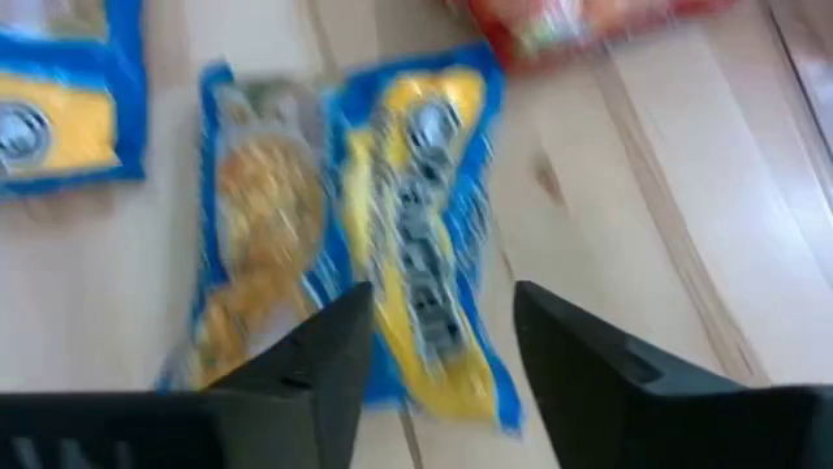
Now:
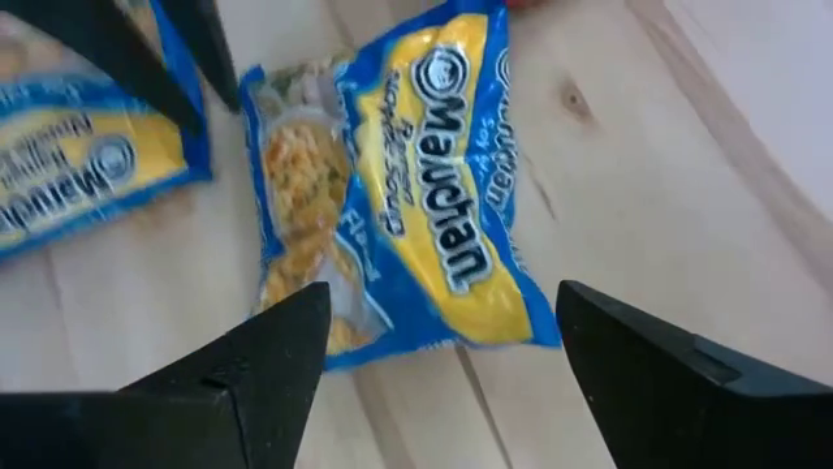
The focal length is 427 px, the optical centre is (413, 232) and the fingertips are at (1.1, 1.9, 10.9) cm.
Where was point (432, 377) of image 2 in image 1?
[376, 445]
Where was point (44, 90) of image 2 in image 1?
out of view
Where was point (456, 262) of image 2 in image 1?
[425, 325]
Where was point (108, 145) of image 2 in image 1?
[13, 114]
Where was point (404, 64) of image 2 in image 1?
[398, 107]
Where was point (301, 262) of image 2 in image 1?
[250, 299]
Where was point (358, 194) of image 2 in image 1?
[337, 238]
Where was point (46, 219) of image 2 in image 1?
out of view
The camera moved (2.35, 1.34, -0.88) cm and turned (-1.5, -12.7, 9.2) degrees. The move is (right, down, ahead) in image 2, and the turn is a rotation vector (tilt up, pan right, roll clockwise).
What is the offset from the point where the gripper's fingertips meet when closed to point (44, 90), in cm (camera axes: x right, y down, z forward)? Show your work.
Match in image 1: out of view, so can't triangulate
Depth ~ 18.9 cm
Right of the camera ~ -16.6 cm
Down from the camera ~ -6.4 cm
From the fingertips = (right, down, depth) - fingertips = (-16.6, -6.4, 18.9) - (1.1, 1.9, 10.9) = (-17.7, -8.3, 8.0) cm
If I closed now, would that point be between the fingertips? no
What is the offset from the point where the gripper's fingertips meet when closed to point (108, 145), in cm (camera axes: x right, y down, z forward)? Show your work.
Match in image 1: (13, 114)
Lens distortion: small
Corrected for the turn = (13, 114) rotated by (1.5, 12.7, -9.2) degrees = (149, 170)
Disparity in x = 149 - 108 = 41 px
Pixels from centre = 149 - 413 = -264 px
Depth = (focal length * move right - pixels from centre * move ahead) / disparity = (427 * 2.35 - (-264) * (-0.88)) / 41 = (1003.45 - 232.32) / 41 = 771.13 / 41 = 18.8 cm
Right of the camera ~ -13.7 cm
Down from the camera ~ -3.9 cm
From the fingertips = (right, down, depth) - fingertips = (-13.7, -3.9, 18.8) - (1.1, 1.9, 10.9) = (-14.8, -5.8, 7.9) cm
If I closed now, would that point be between the fingertips? no
